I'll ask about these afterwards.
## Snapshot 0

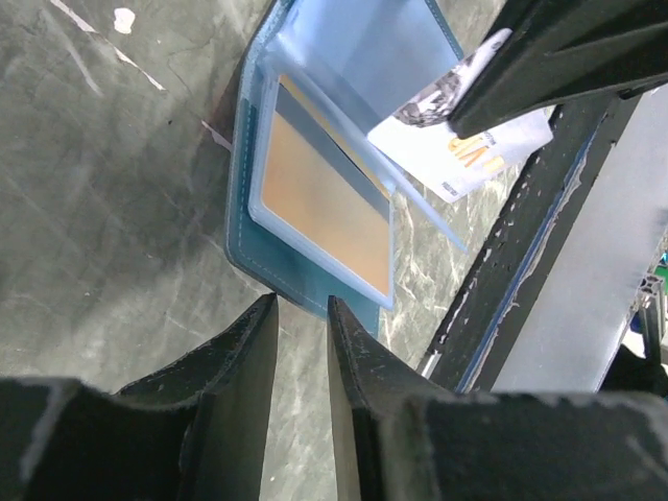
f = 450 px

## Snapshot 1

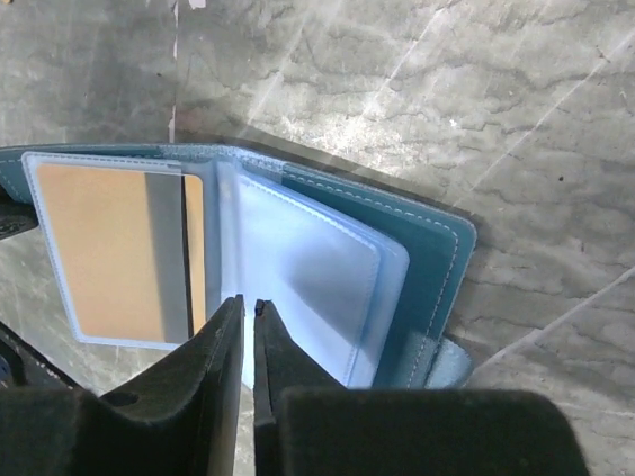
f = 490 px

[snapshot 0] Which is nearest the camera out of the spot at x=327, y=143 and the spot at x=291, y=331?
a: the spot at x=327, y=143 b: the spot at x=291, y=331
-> a: the spot at x=327, y=143
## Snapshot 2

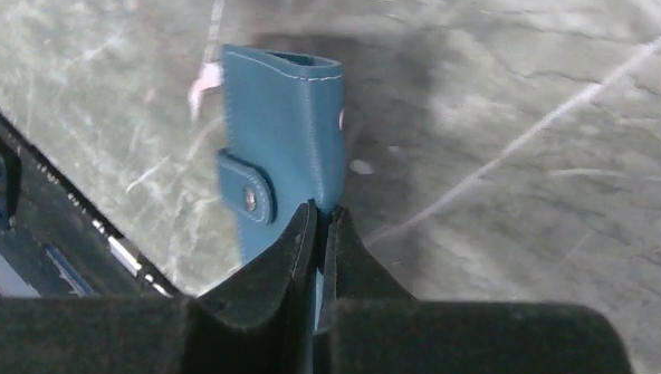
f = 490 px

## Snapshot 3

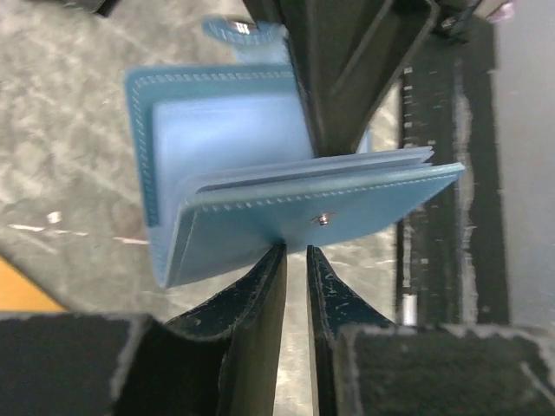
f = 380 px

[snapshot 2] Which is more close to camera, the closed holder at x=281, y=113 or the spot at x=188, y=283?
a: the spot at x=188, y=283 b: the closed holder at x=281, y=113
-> b: the closed holder at x=281, y=113
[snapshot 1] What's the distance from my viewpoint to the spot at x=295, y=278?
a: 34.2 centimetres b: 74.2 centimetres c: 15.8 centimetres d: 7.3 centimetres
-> c: 15.8 centimetres
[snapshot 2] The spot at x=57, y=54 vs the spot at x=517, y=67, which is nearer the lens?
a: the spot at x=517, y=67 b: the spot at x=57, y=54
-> a: the spot at x=517, y=67
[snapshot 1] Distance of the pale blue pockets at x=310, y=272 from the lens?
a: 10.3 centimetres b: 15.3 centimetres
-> b: 15.3 centimetres
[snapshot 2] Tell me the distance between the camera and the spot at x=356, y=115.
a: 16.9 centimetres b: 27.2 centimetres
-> a: 16.9 centimetres
